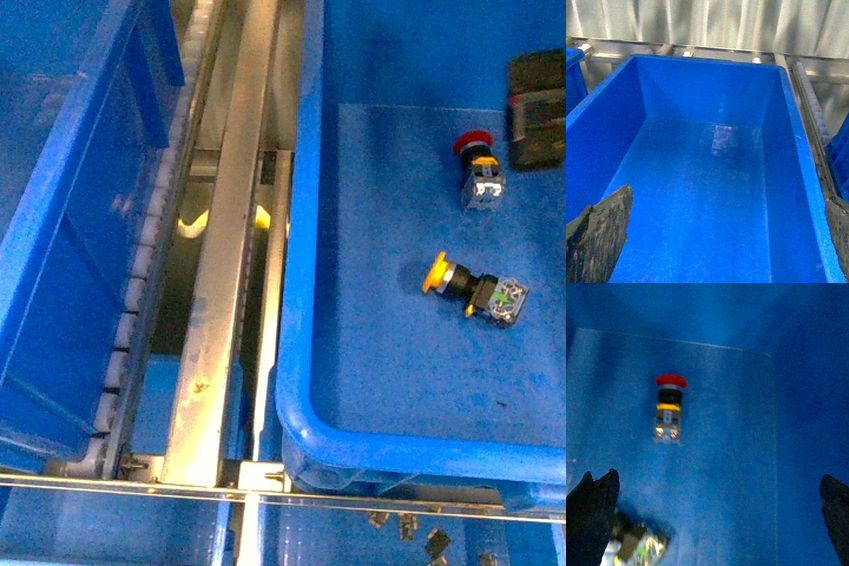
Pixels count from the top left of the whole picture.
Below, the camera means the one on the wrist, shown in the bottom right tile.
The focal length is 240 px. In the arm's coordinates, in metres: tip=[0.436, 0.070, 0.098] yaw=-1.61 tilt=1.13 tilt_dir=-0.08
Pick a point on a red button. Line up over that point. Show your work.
Red button: pixel (669, 407)
Where the gripper would land: (691, 545)
Error right in the image ≈ -0.035 m
Error up in the image ≈ 0.143 m
Image right, in the arm's axes = (cos(yaw), sin(yaw)) = (cos(-1.61), sin(-1.61)) = (-0.039, -0.999)
Image up, in the arm's axes = (-sin(yaw), cos(yaw)) = (0.999, -0.039)
Move = error right × image right + error up × image up = -0.035 × (-0.039, -0.999) + 0.143 × (0.999, -0.039) = (0.144, 0.029) m
Goal = tip + move = (0.436, 0.070) + (0.144, 0.029) = (0.580, 0.099) m
Length of the move = √(0.144² + 0.029²) = 0.147 m
Lined up to begin with (within 0.02 m)? 0.147 ≥ 0.02, so no
